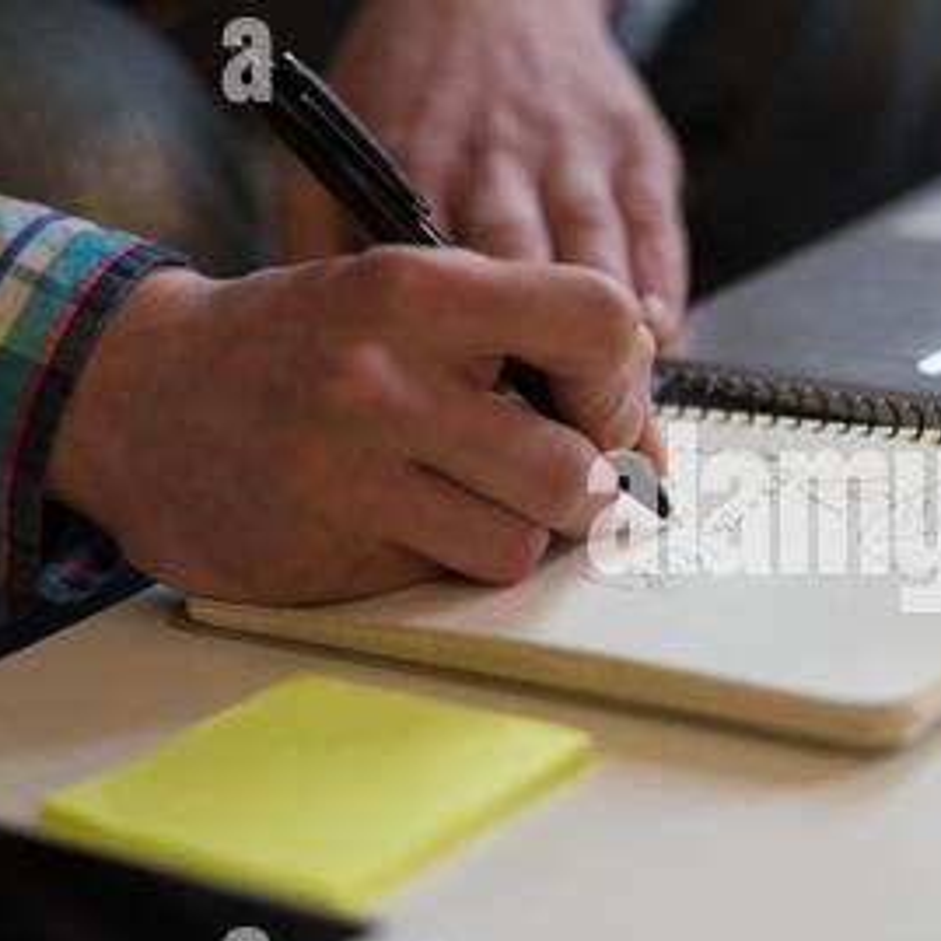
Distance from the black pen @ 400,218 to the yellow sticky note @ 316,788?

16.1 centimeters

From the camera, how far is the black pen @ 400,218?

83.3 centimeters

